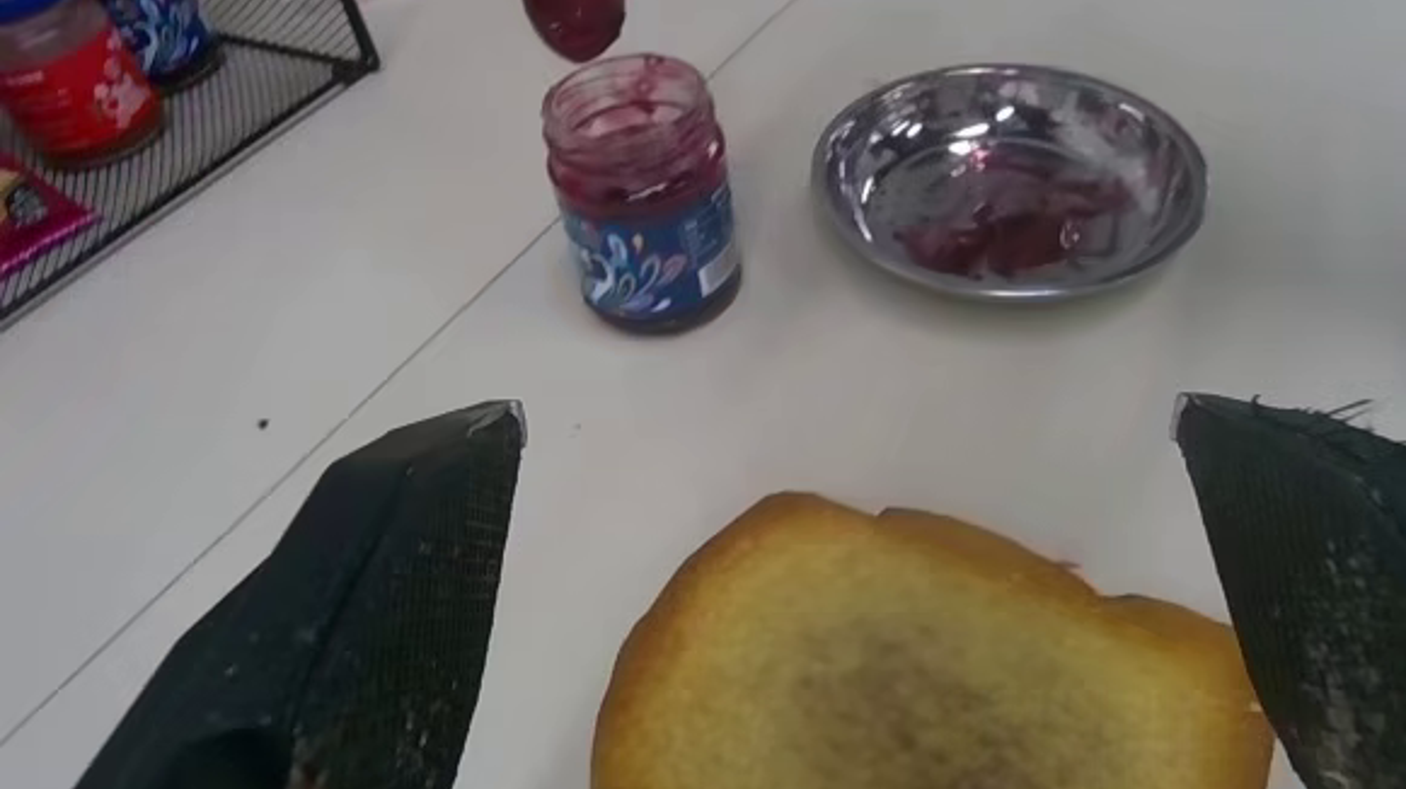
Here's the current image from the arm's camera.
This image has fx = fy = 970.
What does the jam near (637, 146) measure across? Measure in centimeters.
5.2 cm
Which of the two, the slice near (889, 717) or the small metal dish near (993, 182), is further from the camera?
the small metal dish
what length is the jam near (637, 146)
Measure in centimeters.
8.8 cm
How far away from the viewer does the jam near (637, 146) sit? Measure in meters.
0.280 m
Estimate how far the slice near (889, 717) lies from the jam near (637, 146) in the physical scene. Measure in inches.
6.6 in
